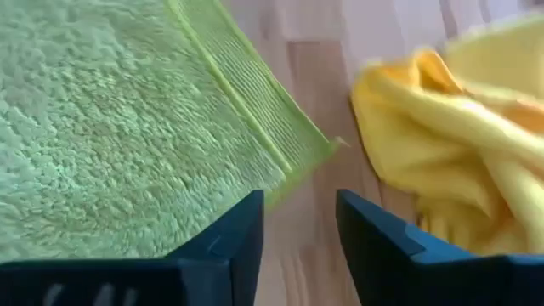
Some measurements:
<question>Give me the range from the camera to pixel (110,70). Answer in inches. Digits only.</question>
<answer>5.1</answer>
<question>quick q: pixel (297,143) under 4 in from the cam? Write 1 for yes and 0 for no.</question>
<answer>0</answer>
<question>Depth estimate for pixel (492,151), please. Answer in inches. Digits only.</question>
<answer>5.3</answer>
